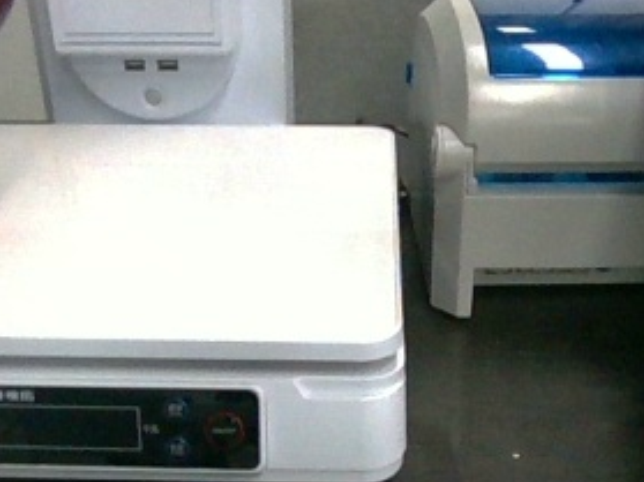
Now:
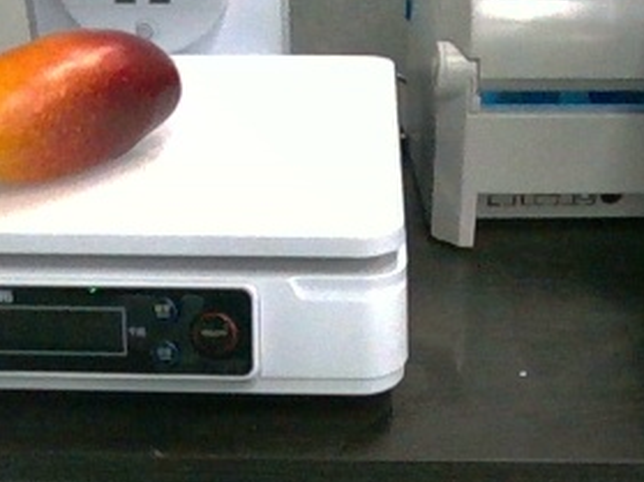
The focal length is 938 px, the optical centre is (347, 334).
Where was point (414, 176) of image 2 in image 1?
[413, 233]
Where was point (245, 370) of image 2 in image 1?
[253, 464]
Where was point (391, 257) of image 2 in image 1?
[390, 359]
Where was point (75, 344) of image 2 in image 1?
[92, 440]
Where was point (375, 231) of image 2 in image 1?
[374, 337]
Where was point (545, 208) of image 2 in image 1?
[540, 277]
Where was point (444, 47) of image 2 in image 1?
[442, 131]
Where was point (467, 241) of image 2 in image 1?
[465, 311]
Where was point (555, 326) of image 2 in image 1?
[547, 402]
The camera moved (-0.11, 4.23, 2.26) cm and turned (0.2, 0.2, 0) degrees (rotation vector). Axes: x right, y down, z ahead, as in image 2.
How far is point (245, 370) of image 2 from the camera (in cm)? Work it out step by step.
Match in image 1: (253, 464)
Lens distortion: small
Without the rotation = (253, 464) rotated by (-0.2, -0.2, 0) degrees = (250, 467)
Parallax in y = 467 - 370 = 97 px
Pixels from centre = 467 - 334 = 133 px
Depth = (focal length * move down - pixels from centre * move ahead) / parallax = (938 * 4.23 - 133 * 2.26) / 97 = (3967.74 - 300.58) / 97 = 3667.16 / 97 = 37.8 cm
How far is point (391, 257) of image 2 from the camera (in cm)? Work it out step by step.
Match in image 1: (390, 359)
Lens distortion: small
Without the rotation = (390, 359) rotated by (-0.2, -0.2, 0) degrees = (387, 362)
Parallax in y = 362 - 257 = 105 px
Pixels from centre = 362 - 334 = 28 px
Depth = (focal length * move down - pixels from centre * move ahead) / parallax = (938 * 4.23 - 28 * 2.26) / 105 = (3967.74 - 63.28) / 105 = 3904.46 / 105 = 37.2 cm
